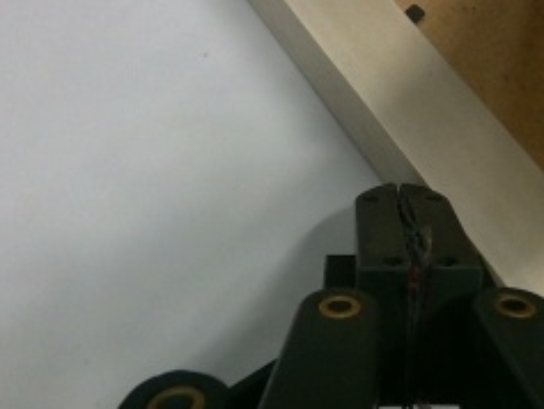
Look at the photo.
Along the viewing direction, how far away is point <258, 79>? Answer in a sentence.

The camera is separated from point <258, 79> by 13.6 cm.

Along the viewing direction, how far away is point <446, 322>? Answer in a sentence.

The camera is separated from point <446, 322> by 7.5 cm.

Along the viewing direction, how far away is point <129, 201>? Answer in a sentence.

The camera is separated from point <129, 201> by 12.9 cm.

